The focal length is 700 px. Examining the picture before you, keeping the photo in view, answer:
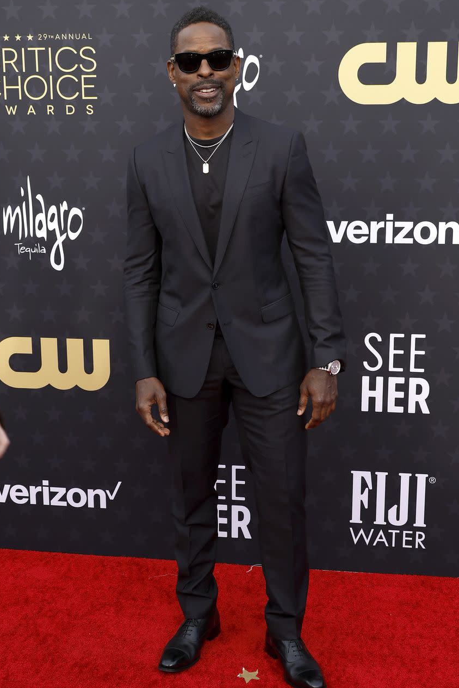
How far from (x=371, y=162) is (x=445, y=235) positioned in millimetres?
376

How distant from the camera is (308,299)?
207 cm

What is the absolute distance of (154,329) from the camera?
7.26ft

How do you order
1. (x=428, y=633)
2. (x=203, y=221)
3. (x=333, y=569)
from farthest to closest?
(x=333, y=569) > (x=428, y=633) > (x=203, y=221)

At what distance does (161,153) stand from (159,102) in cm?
60

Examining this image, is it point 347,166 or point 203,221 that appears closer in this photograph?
point 203,221

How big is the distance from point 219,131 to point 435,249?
3.21 ft

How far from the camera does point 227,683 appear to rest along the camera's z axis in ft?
7.11

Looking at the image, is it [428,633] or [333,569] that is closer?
[428,633]

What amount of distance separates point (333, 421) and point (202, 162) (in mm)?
1189

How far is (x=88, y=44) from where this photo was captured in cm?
257

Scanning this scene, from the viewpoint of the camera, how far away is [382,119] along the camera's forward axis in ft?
8.15

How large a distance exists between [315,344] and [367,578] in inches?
48.6

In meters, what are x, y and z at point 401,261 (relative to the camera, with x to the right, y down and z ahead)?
(0.63, -0.30, 2.58)

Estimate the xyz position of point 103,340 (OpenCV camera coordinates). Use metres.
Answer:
(-0.51, -0.02, 2.80)

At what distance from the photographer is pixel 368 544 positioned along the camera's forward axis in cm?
282

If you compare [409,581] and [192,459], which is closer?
[192,459]

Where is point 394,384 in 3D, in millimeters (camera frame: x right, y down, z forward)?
(625, 155, 2668)

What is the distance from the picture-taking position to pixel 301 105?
98.7 inches

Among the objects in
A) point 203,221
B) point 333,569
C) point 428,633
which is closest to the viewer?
point 203,221

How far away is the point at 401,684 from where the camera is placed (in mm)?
2155

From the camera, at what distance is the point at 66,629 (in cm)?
246

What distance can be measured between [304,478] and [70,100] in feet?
5.38
